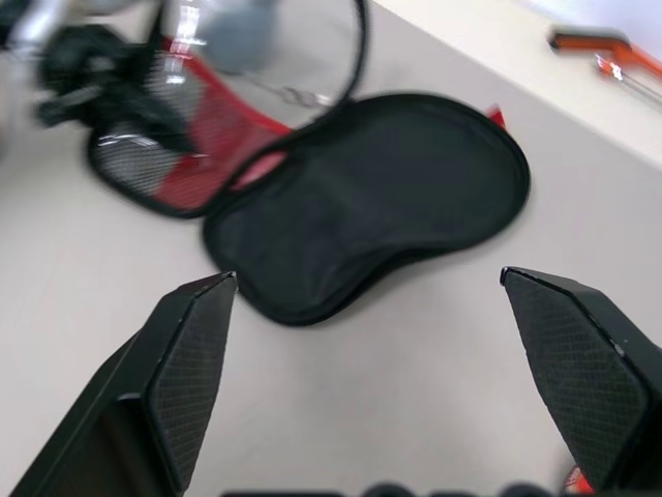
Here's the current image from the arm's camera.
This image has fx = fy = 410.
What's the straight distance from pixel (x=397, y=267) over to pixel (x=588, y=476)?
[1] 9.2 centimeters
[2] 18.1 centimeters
[2] 18.1 centimeters

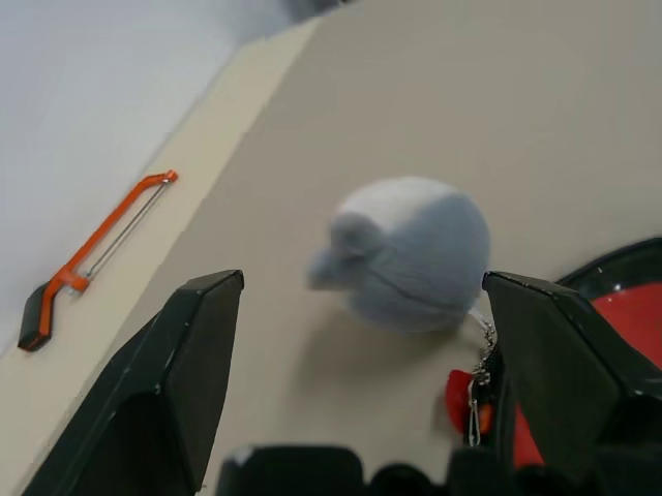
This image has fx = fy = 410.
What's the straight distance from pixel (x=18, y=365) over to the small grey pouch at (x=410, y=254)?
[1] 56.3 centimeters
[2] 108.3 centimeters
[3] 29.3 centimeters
[1] 56.3 centimeters

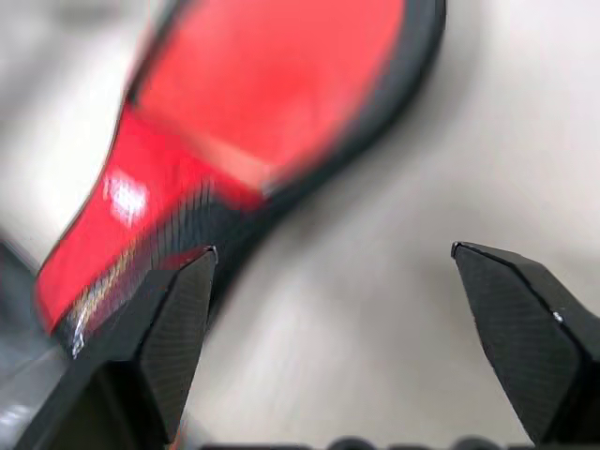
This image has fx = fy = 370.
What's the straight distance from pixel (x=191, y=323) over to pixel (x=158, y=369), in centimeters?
1.7 centimeters

